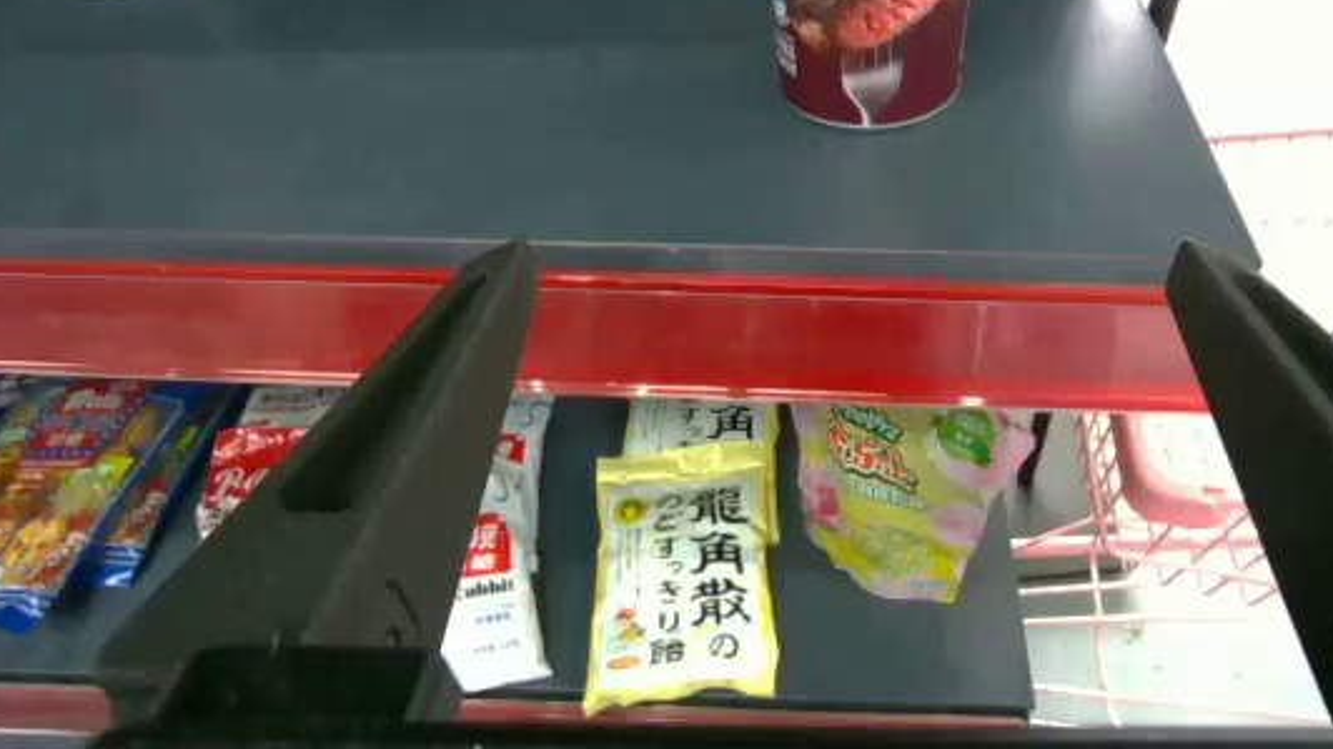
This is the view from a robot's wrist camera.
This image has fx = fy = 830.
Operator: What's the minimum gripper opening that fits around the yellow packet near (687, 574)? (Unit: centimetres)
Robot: Around 11.7 cm across.
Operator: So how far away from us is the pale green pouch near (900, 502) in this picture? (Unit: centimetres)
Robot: I'd estimate 51.1 cm.
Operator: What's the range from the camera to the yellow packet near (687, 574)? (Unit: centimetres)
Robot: I'd say 57.1 cm.
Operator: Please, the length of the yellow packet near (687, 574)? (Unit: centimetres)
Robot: 17.6 cm or so.
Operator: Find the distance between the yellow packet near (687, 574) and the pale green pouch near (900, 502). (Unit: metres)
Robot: About 0.165 m, straight-line.
